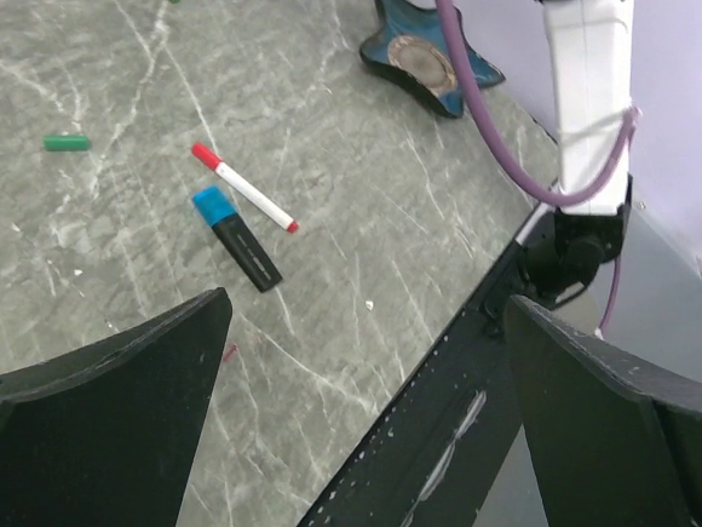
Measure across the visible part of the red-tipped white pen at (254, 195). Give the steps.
Actual size ≈ 12.4 cm
Edge pixels: (193, 145), (296, 230)
Size in pixels = √((296 − 193)² + (230 − 145)²) = 134 px
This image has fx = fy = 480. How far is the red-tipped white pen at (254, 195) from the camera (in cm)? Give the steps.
Distance = focal length × actual size ÷ size in pixels = 480 × 12.4 ÷ 134 = 44.4 cm
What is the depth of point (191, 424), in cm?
12.2
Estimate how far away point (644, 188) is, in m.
0.733
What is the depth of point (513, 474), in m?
0.442
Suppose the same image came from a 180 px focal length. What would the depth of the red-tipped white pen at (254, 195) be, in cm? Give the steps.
Distance = focal length × actual size ÷ size in pixels = 180 × 12.4 ÷ 134 = 16.7 cm
